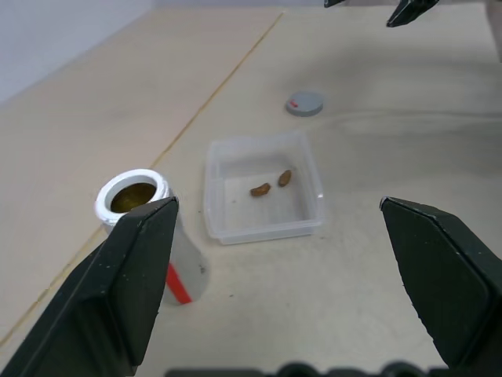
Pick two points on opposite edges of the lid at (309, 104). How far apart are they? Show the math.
Real size: about 4.8 cm
Endpoints: (285, 104), (323, 104)
Apparent size = 323 - 285 = 38 px
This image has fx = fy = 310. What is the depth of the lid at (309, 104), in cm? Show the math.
Distance = focal length * real size / apparent size = 310 * 4.8 / 38 = 39.2 cm
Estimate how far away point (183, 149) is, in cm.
36.9
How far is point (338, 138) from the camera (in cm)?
34.8
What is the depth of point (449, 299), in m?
0.07
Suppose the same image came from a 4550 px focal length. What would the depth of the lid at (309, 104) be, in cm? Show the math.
Distance = focal length * real size / apparent size = 4550 * 4.8 / 38 = 574.7 cm
